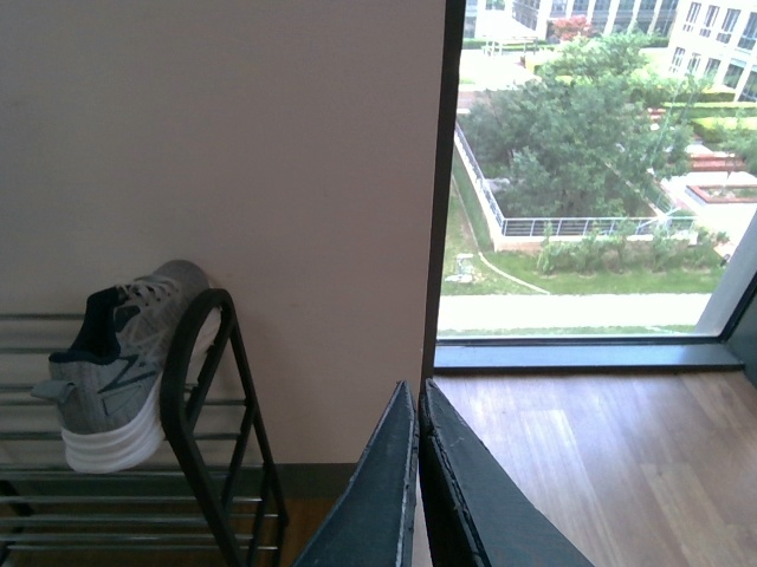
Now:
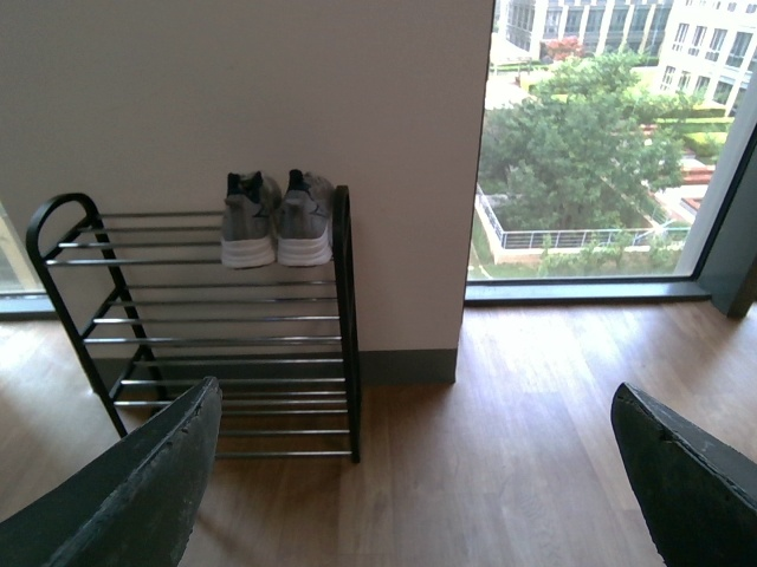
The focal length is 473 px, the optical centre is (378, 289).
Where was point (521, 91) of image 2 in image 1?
[525, 72]
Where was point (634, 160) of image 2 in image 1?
[641, 147]
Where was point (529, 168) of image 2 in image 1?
[532, 153]
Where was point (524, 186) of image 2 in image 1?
[526, 172]
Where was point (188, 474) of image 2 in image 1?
on the gripper
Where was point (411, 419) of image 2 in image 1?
hidden
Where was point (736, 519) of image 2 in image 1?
on the gripper
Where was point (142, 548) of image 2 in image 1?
on the gripper
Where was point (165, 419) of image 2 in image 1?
on the gripper
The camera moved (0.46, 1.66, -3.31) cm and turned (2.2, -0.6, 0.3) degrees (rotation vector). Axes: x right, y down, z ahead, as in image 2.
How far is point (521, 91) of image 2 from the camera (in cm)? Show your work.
In image 1: (525, 72)
Lens distortion: small
With the camera's turn undone = (525, 72) rotated by (-2.2, 0.6, -0.3) degrees = (527, 92)
Parallax in x = 527 − 521 = 6 px, too small to triangulate
Estimated depth ≈ 112.3 cm
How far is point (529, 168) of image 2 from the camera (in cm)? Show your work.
In image 1: (532, 153)
Lens distortion: small
With the camera's turn undone = (532, 153) rotated by (-2.2, 0.6, -0.3) degrees = (535, 171)
Parallax in x = 535 − 529 = 6 px, too small to triangulate
Estimated depth ≈ 122.8 cm
